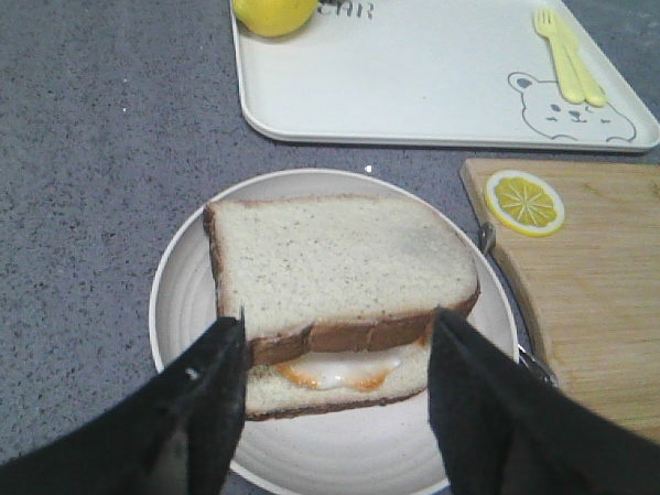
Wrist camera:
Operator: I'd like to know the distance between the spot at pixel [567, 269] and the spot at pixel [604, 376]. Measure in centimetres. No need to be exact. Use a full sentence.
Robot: Going straight from the spot at pixel [567, 269] to the spot at pixel [604, 376] covers 7 cm.
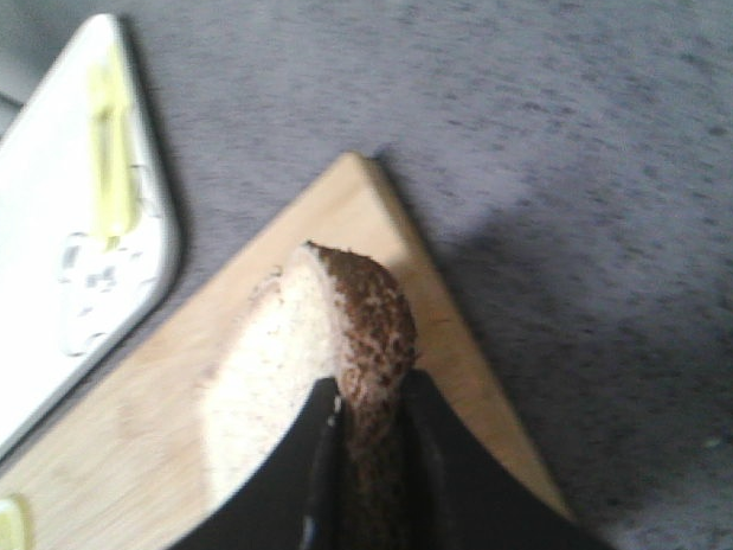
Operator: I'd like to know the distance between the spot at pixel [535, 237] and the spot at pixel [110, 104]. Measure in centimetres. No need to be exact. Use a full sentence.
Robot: Going straight from the spot at pixel [535, 237] to the spot at pixel [110, 104] covers 33 cm.
